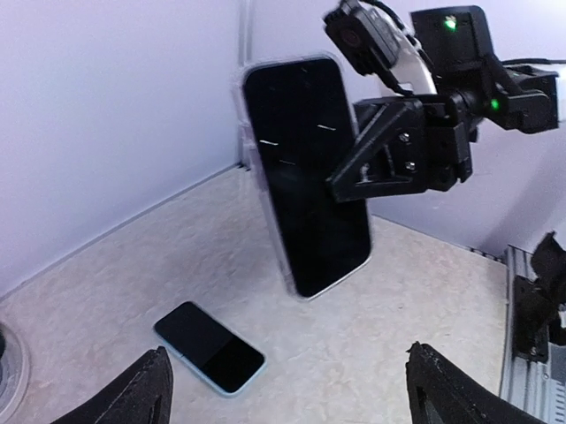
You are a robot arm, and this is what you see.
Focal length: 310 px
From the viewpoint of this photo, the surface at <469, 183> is 582 millimeters away.
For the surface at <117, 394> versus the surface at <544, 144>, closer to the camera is the surface at <117, 394>.
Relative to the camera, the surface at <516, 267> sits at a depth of 517 millimeters.
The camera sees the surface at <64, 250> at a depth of 500 millimeters.
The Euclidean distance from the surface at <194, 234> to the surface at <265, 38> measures 510 millimeters.
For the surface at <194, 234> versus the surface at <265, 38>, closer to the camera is the surface at <194, 234>.
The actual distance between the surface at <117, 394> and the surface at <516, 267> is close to 697 millimeters.
